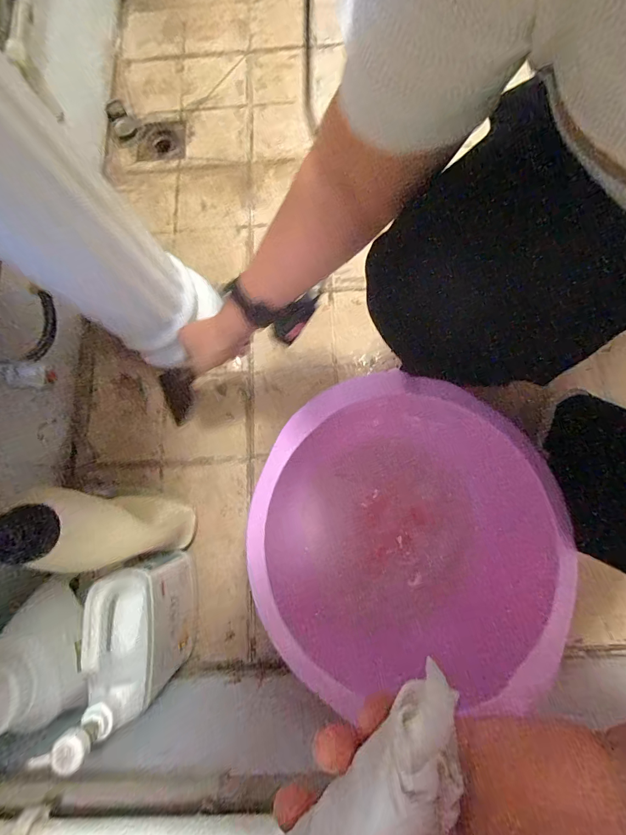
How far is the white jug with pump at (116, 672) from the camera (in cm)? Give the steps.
Opposite edges: (149, 559), (72, 776)
True span ≈ 26.6 cm
Span in pixels = √((149 - 72)² + (776 - 559)²) = 230 px
Focal length ≈ 380 px
Distance = focal length × true span / span in pixels = 380 × 26.6 / 230 = 43.9 cm
